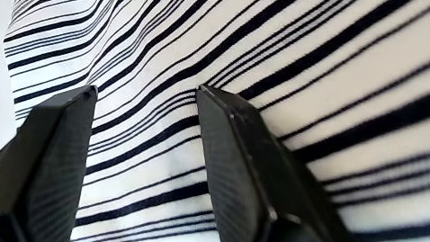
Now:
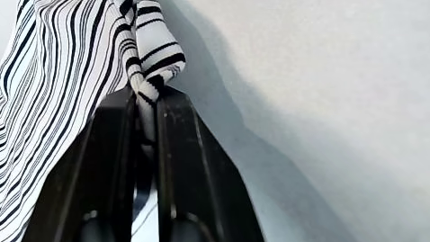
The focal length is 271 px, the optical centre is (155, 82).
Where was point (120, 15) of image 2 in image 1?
out of view
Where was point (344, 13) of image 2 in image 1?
out of view
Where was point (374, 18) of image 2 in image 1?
out of view
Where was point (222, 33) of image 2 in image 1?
out of view
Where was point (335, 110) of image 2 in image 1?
out of view
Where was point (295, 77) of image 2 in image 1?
out of view
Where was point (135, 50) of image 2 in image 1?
out of view
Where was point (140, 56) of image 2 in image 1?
out of view
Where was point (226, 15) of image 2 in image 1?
out of view
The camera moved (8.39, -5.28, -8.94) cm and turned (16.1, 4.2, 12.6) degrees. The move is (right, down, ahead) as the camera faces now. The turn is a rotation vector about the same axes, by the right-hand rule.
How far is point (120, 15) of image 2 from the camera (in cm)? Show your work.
Same point in image 1: out of view, so can't triangulate
Depth by eye ≈ 12.5 cm
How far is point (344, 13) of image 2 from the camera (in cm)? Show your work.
Same point in image 1: out of view, so can't triangulate
Depth by eye ≈ 7.2 cm
